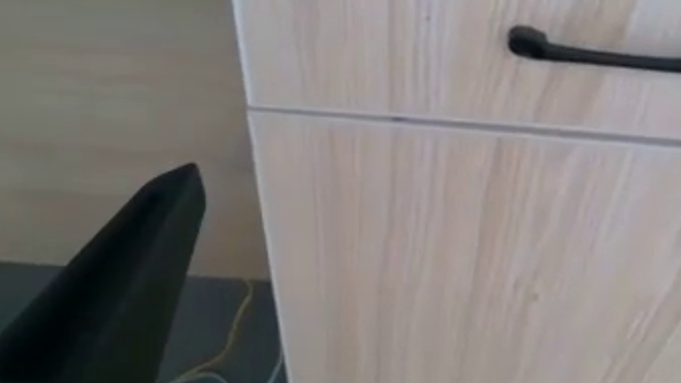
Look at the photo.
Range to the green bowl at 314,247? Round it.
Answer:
Not in the image
